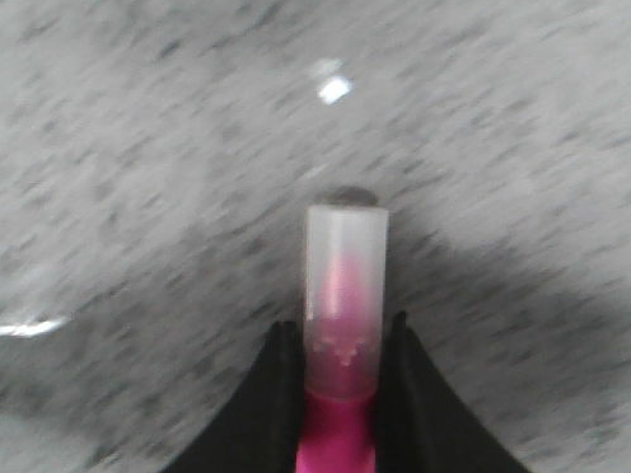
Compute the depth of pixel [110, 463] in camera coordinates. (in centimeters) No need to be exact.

Looks like 13 centimeters.

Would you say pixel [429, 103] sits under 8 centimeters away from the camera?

no

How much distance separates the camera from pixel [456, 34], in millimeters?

123 millimeters or so.

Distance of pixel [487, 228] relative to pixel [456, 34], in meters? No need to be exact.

approx 0.04 meters

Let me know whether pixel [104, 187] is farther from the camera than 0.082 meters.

yes

